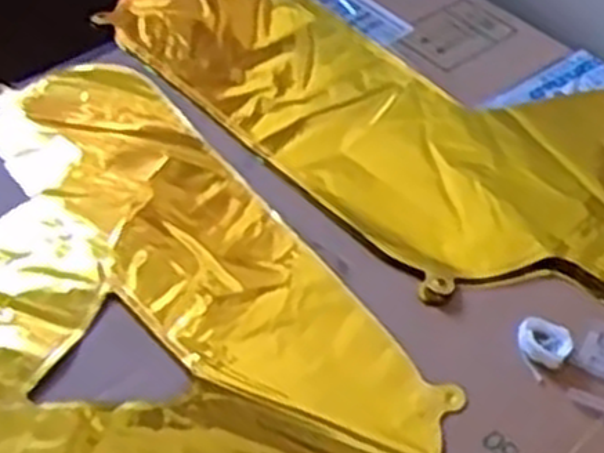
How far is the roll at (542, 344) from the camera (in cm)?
55.7
